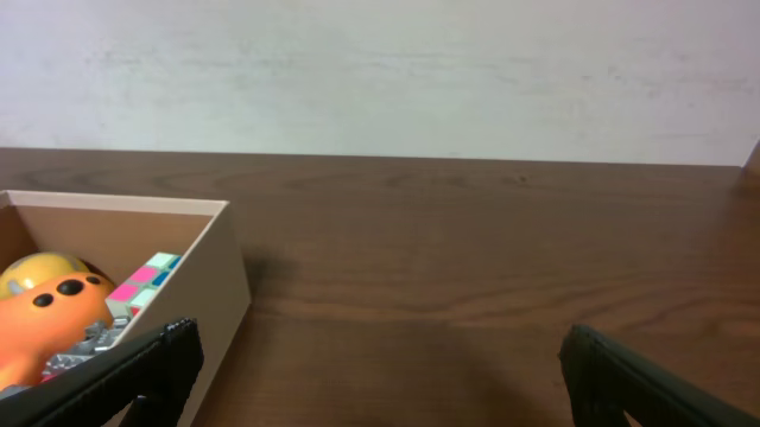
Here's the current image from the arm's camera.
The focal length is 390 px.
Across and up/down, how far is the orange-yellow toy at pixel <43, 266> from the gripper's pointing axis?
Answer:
Left 25.7 cm / down 8.8 cm.
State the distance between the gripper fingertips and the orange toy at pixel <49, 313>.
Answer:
Approximately 25.6 cm.
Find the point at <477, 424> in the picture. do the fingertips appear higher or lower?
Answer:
Higher.
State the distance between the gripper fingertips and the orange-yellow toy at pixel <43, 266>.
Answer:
Approximately 32.4 cm.
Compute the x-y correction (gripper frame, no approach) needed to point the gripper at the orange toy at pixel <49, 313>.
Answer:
Left 20.8 cm / down 8.8 cm.
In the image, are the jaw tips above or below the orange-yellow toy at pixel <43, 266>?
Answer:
Below.
